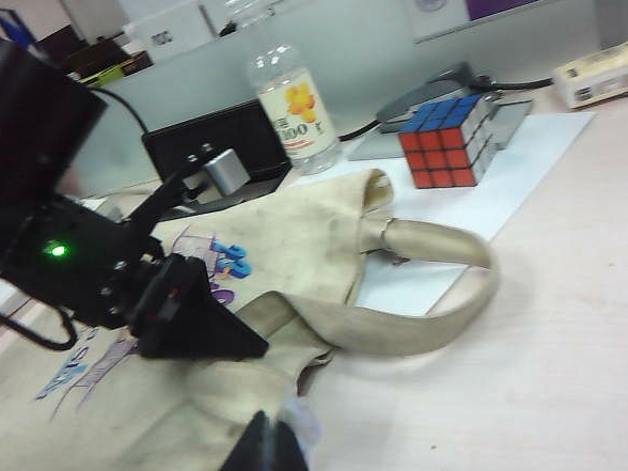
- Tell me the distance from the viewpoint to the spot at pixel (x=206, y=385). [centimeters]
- Maybe 29.0 centimeters.
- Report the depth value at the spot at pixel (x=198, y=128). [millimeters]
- The camera is 657 millimeters from the spot at pixel (x=198, y=128).
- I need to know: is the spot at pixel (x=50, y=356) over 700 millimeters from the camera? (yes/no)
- No.
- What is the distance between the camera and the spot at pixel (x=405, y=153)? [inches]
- The camera is 16.5 inches from the spot at pixel (x=405, y=153).
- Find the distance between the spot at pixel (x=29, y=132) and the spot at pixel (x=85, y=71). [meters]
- Approximately 0.972 meters.
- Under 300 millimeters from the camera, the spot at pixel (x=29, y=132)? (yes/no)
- Yes.
